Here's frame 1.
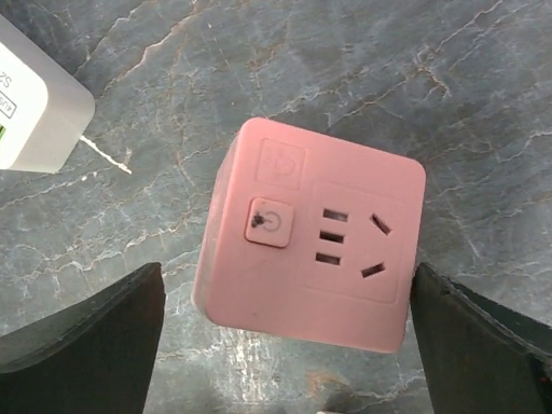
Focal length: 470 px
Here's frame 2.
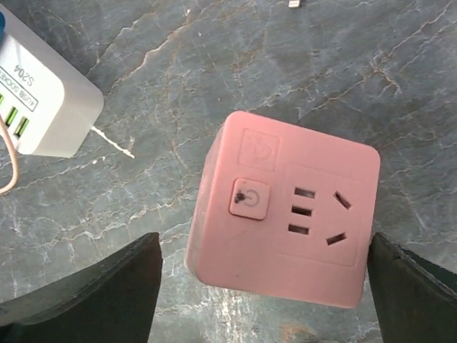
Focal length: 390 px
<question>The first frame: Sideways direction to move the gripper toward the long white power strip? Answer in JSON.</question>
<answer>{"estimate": "left"}</answer>
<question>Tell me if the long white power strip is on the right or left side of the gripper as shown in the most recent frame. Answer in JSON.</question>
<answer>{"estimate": "left"}</answer>
